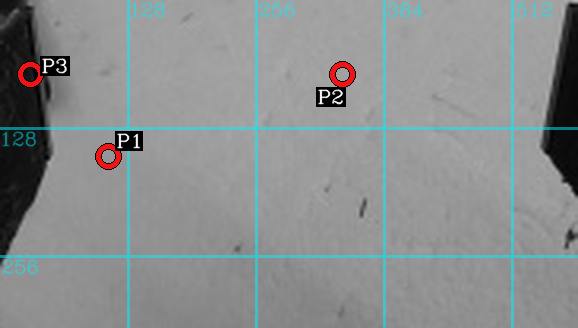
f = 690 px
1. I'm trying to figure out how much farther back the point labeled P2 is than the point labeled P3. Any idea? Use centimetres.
~9.8 centimeters
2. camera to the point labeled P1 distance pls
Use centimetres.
~18.6 centimeters
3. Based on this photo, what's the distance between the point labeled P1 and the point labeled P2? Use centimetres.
~7.0 centimeters
